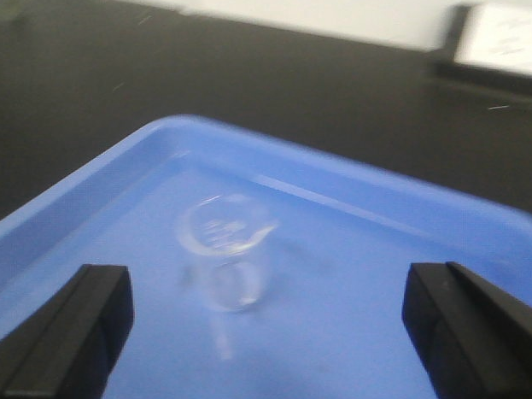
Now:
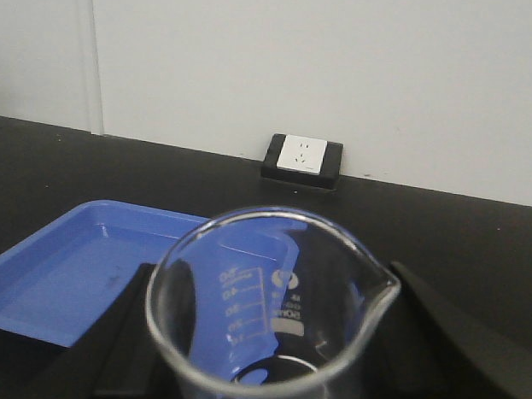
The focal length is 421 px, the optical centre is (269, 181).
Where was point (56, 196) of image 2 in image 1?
[128, 103]
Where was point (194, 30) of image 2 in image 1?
out of view
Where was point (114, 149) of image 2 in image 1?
[215, 33]
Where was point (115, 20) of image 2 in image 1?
out of view
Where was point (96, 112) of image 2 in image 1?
out of view
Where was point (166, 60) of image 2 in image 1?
out of view
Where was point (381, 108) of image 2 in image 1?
out of view
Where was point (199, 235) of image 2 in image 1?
moved
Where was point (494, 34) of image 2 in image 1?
out of view
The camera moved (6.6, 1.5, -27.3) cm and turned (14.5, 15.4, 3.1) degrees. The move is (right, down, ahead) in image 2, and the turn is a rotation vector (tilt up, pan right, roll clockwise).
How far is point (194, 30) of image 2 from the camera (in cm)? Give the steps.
In image 1: out of view, so can't triangulate
Estimated depth: about 87.1 cm
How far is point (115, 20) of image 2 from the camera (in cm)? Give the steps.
In image 1: out of view, so can't triangulate
Estimated depth: about 91.0 cm
